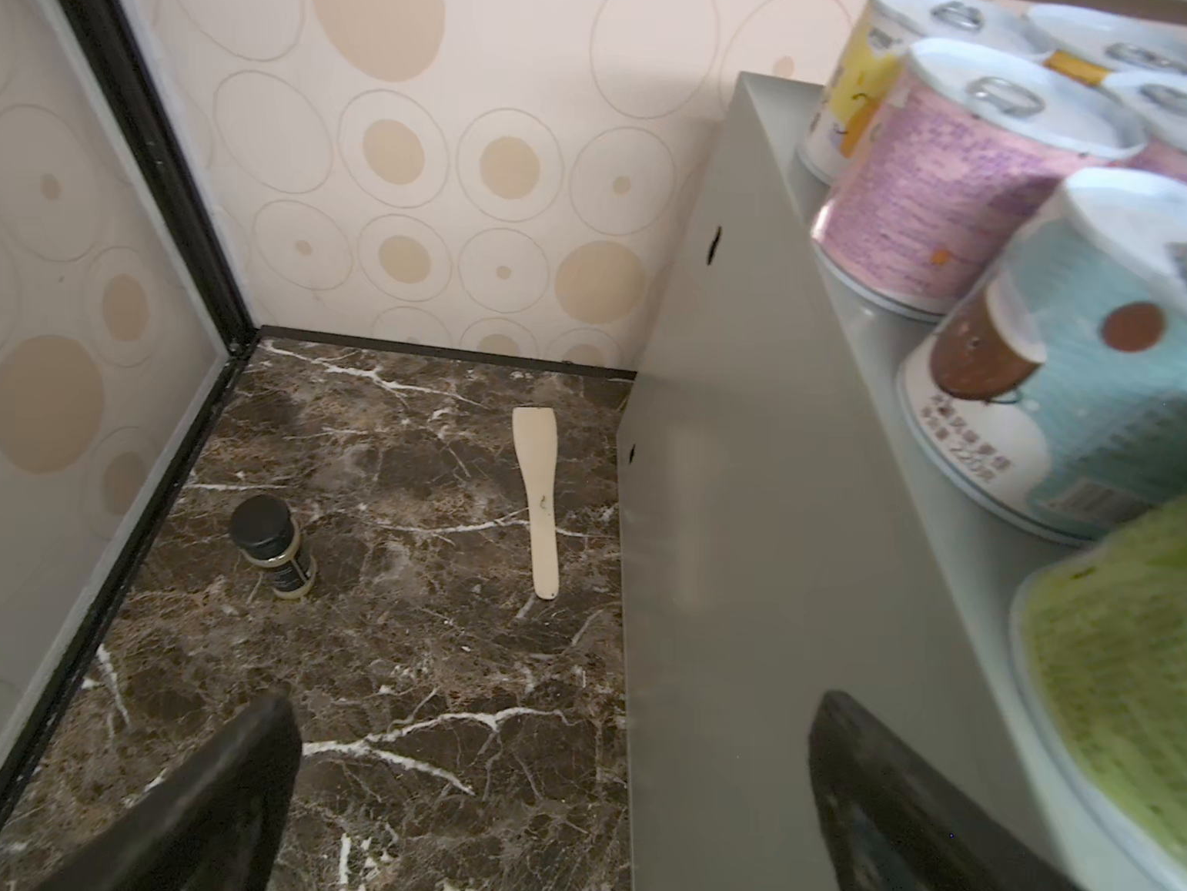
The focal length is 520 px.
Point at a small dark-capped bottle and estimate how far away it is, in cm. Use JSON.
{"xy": [262, 526], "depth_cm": 37.5}
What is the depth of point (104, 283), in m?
0.464
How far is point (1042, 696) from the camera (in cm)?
11.1
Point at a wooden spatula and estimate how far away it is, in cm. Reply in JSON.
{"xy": [534, 420], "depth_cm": 59.3}
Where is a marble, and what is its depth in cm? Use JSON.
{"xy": [452, 684], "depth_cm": 42.6}
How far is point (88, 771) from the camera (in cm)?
36.6
